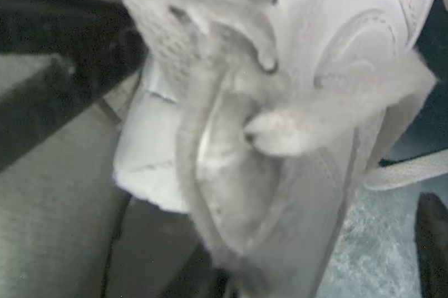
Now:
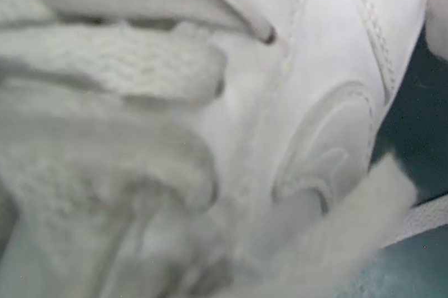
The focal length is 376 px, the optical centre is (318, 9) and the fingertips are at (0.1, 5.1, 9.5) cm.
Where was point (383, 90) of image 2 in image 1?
[405, 24]
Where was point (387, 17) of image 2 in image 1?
out of view
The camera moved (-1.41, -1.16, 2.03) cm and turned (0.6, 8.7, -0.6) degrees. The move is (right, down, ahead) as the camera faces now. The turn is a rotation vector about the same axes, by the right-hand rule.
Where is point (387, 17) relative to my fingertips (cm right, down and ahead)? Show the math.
Match in image 1: out of view, so can't triangulate
Estimated depth ≈ 9.5 cm
Right of the camera = (x - centre x) × depth / focal length = (387 - 318) × 9.5 / 376 = 1.7 cm
Down from the camera = (y - centre y) × depth / focal length = (17 - 9) × 9.5 / 376 = 0.2 cm
From the fingertips = (right, down, depth) - fingertips = (1.7, 0.2, 9.5) - (0.1, 5.1, 9.5) = (1.6, -4.9, 0.0) cm
If I closed now, would that point be between the fingertips? no
